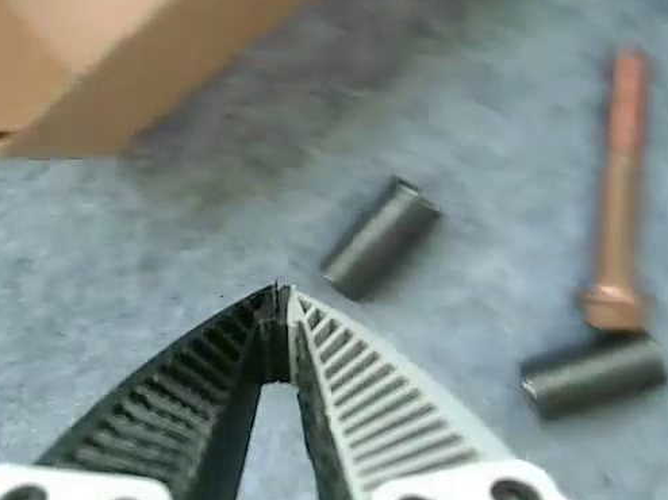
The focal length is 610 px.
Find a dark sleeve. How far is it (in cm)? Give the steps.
Location: (380, 238)
Edges: (338, 291), (420, 194)
Size in the image = √((420 - 338)² + (291 - 194)²) = 127 px
Physical size ≈ 3.4 cm
Depth = focal length · physical size / size in the image = 610 · 3.4 / 127 = 16.3 cm
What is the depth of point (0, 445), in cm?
20.3
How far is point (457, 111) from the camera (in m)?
0.172
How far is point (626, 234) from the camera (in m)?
0.159
